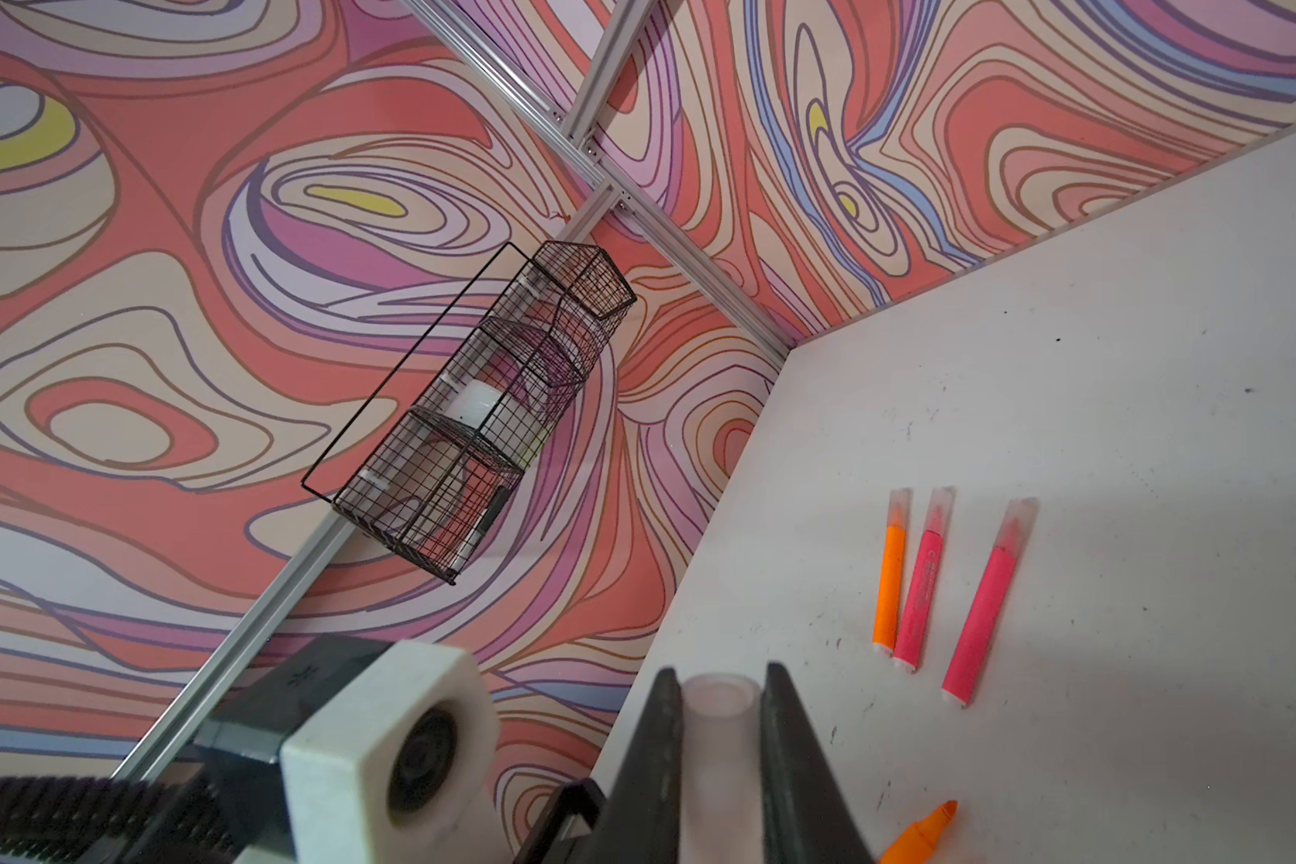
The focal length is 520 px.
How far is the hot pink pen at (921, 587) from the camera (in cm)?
38.8
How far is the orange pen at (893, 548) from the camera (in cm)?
42.5
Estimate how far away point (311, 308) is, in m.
0.587
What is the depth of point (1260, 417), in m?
0.296
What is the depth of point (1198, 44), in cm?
40.7
